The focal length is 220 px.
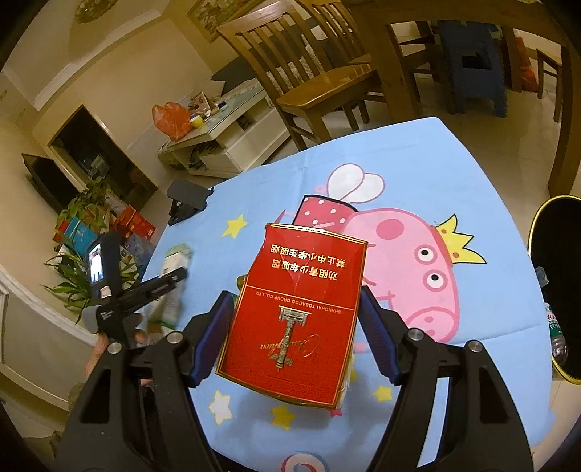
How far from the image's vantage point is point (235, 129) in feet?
4.366

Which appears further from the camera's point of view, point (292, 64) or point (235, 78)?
point (235, 78)

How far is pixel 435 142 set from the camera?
10.24 inches

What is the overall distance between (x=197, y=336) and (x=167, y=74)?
4.062 metres

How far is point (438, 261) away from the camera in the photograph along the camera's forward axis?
0.176 meters

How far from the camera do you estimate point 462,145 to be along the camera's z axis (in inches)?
9.23

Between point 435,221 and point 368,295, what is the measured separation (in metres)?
0.155

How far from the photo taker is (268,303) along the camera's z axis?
4.16 inches

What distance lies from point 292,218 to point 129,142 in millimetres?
3551

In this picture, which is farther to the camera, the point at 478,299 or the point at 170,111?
the point at 170,111

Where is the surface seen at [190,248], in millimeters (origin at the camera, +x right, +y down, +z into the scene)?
(-198, 29, 396)

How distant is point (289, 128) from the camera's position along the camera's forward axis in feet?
3.632

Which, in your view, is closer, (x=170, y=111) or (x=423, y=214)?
(x=423, y=214)

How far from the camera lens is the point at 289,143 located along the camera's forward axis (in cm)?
153.9

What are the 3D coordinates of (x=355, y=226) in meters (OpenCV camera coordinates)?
(0.070, -0.008, 0.245)

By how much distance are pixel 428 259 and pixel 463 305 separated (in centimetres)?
5.8

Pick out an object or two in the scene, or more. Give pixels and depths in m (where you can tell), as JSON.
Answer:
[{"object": "plastic bottle", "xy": [553, 326]}, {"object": "red cigarette carton", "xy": [298, 312], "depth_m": 0.102}, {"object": "white low table", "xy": [225, 142], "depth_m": 1.322}]

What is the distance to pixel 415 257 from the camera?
19.1 centimetres
